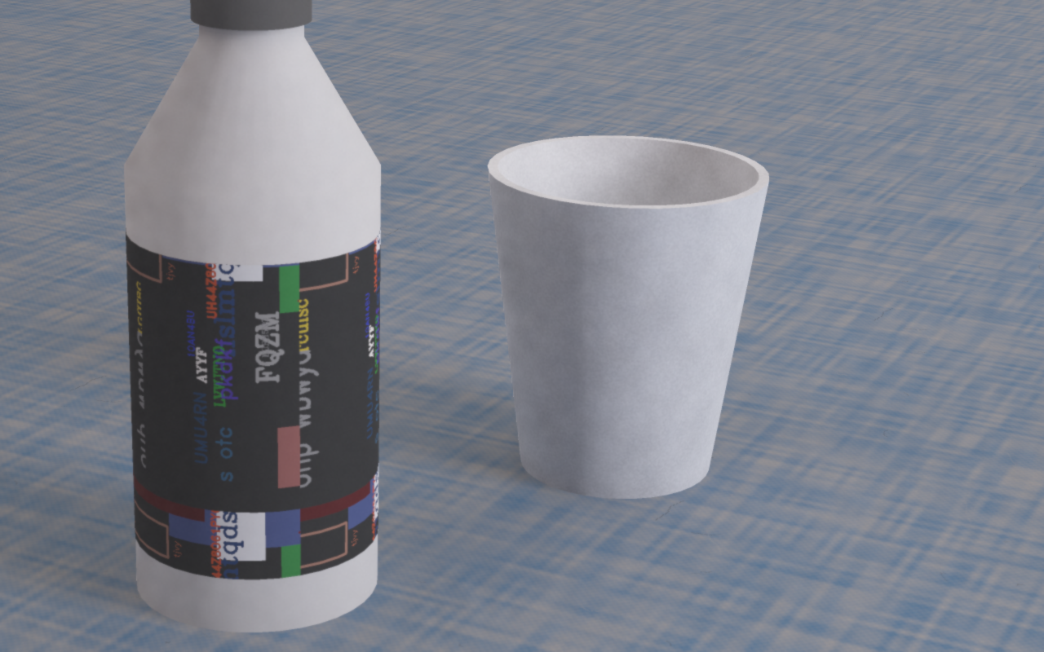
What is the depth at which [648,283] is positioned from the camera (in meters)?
0.620

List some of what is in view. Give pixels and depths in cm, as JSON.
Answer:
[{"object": "cup", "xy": [622, 304], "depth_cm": 62.2}]

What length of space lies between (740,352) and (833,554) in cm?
16.9

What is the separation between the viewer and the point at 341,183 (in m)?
0.536

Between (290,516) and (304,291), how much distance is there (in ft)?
0.196

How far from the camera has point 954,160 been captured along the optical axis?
104.7 centimetres

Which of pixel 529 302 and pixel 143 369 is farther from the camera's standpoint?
pixel 529 302

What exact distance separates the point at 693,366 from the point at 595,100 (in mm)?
524

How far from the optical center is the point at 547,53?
1256 millimetres

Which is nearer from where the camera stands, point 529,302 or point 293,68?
point 293,68

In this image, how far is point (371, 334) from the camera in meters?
0.560

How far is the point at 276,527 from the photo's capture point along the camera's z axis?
1.817 feet

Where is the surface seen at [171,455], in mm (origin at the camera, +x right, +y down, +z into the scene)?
(-89, 33, 552)

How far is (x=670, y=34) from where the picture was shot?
1318 millimetres

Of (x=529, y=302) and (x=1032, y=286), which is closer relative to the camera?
(x=529, y=302)

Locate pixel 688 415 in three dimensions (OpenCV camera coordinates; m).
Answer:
(0.049, 0.026, 0.646)

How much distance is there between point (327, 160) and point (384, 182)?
44.7 cm

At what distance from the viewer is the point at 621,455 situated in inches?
25.37
